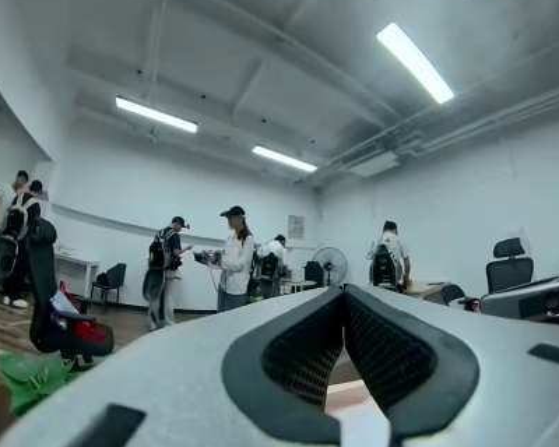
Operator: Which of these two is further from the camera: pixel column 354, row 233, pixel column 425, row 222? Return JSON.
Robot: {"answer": "pixel column 354, row 233"}
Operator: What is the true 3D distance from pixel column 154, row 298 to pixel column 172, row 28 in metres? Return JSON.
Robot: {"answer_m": 3.50}
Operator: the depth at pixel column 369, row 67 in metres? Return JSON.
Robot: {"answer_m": 2.20}
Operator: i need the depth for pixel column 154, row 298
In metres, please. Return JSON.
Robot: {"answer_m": 2.94}
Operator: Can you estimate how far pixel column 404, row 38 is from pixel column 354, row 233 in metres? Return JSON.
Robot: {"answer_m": 3.79}
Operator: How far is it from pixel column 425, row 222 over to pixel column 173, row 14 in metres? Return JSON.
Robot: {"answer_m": 4.63}
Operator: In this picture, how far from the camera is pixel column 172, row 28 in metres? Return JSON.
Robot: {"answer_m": 1.94}
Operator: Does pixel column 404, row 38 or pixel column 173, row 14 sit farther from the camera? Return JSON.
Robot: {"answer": "pixel column 173, row 14"}
